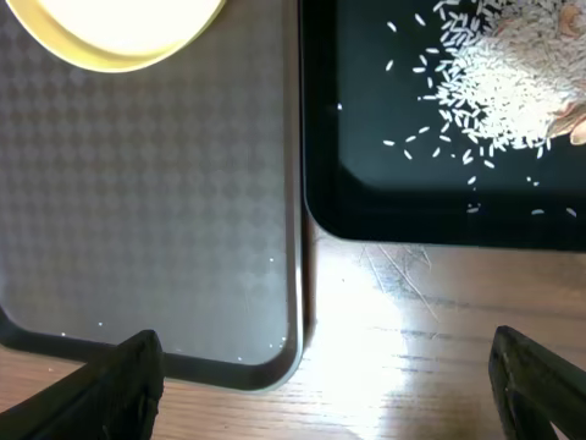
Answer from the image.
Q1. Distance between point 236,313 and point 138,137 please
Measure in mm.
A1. 142 millimetres

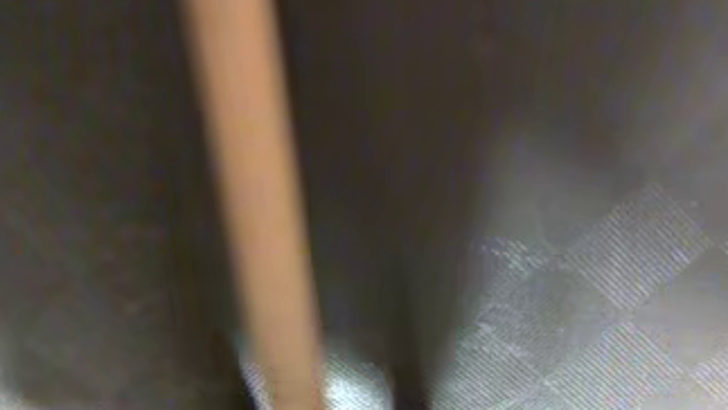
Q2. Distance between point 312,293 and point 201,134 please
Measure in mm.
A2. 21 millimetres

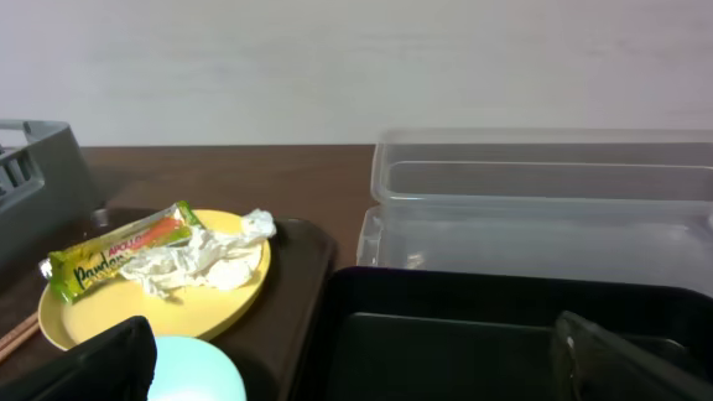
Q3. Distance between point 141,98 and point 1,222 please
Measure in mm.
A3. 296 millimetres

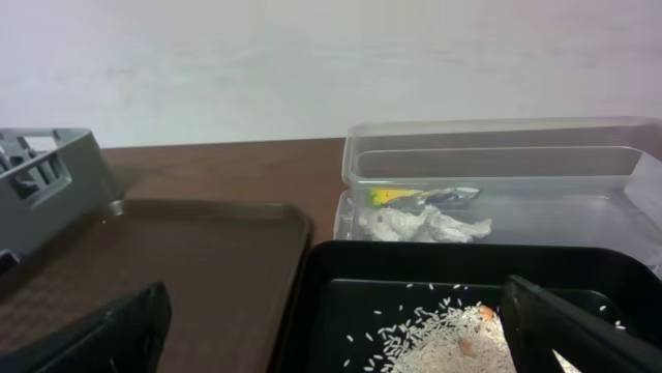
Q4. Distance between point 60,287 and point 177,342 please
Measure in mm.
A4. 161 millimetres

